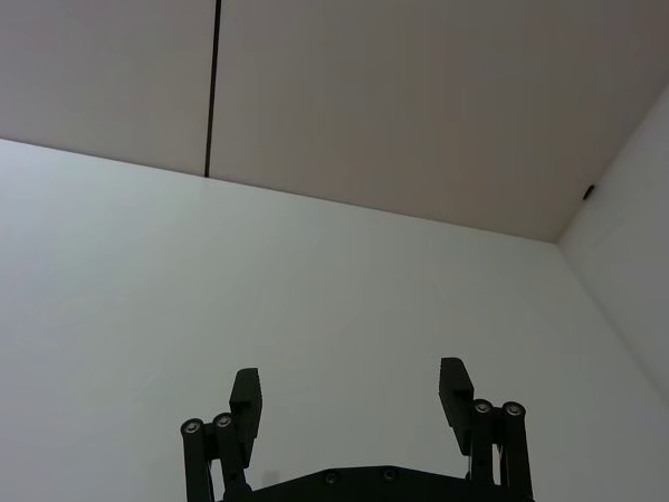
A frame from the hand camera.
Seen from the camera, of point (280, 276) and point (120, 426) the further one is point (280, 276).
From the viewpoint of this photo, point (80, 123) is 42.6 centimetres away.
Seen from the camera, point (384, 251) lies at a depth of 44.3 centimetres.
The range from the camera to point (472, 21) is 37.0 centimetres.
